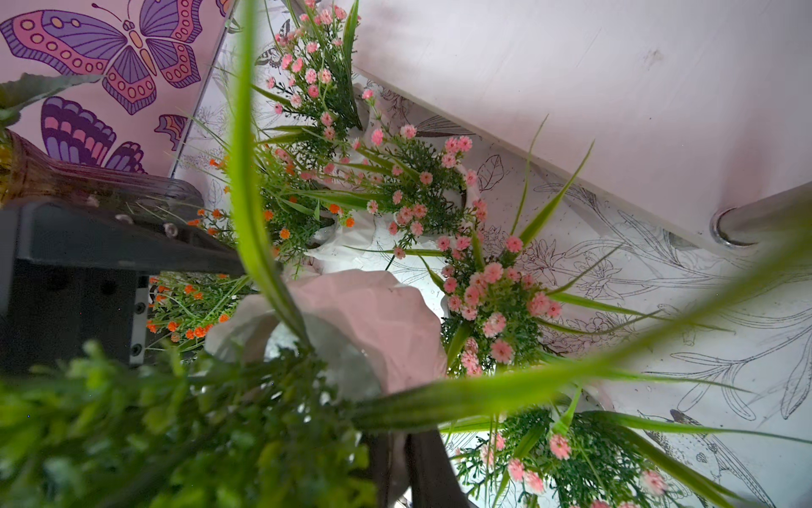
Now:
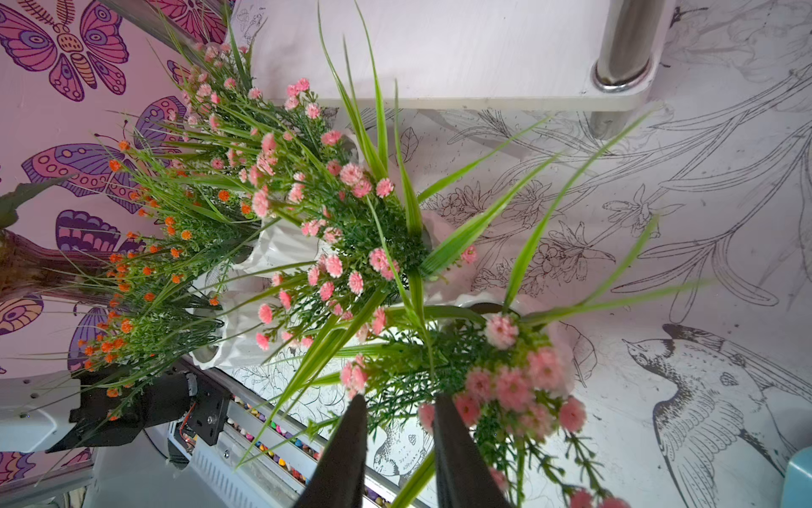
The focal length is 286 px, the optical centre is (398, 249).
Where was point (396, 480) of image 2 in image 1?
hidden
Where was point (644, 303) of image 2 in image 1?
[663, 390]
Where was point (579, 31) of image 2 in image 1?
[715, 172]
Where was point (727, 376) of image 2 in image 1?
[702, 455]
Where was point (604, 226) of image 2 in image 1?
[652, 321]
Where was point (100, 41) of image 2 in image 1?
out of view
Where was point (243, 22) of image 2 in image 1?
out of view
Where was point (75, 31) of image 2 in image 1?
out of view
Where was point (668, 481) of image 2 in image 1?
out of view
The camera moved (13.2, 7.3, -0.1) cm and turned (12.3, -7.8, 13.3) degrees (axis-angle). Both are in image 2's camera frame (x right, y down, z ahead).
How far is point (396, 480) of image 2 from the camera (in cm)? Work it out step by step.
In image 1: hidden, so can't triangulate
Estimated depth ≈ 27.3 cm
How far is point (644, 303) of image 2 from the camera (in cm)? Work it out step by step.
In image 1: (663, 390)
Lens distortion: small, but non-square pixels can throw off triangulation
Estimated depth ≈ 20.5 cm
